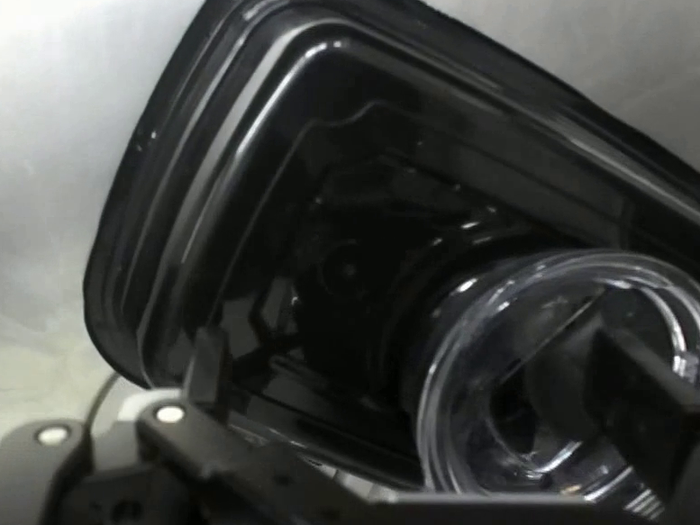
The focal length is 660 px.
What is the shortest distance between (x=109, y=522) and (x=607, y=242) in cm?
15.9

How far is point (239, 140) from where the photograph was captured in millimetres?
174

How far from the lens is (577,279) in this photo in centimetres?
18.9

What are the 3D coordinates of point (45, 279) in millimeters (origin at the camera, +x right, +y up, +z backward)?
(-95, -5, -199)

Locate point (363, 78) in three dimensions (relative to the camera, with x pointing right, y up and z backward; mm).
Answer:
(3, 48, -175)

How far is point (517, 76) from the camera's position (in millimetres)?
217

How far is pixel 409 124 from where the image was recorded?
182 millimetres

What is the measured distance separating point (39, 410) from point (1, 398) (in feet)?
0.041

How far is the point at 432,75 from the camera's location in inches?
7.15

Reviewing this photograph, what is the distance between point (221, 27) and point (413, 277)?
3.55 inches

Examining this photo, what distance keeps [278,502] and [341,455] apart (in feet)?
0.423

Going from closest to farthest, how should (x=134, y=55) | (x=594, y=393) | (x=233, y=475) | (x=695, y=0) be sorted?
(x=233, y=475) → (x=594, y=393) → (x=134, y=55) → (x=695, y=0)

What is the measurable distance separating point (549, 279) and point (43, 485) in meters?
0.141

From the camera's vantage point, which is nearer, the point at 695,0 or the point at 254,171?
the point at 254,171

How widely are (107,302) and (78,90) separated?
6.3 centimetres

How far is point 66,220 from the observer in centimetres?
19.5

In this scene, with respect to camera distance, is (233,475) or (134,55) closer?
(233,475)

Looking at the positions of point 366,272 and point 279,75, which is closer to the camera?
point 279,75

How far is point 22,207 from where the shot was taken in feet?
0.624

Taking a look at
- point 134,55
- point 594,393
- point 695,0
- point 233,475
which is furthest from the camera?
point 695,0

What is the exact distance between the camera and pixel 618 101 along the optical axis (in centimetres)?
23.5

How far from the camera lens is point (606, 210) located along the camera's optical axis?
0.660 feet

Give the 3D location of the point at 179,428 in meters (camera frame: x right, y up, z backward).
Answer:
(-0.028, -0.028, -0.108)
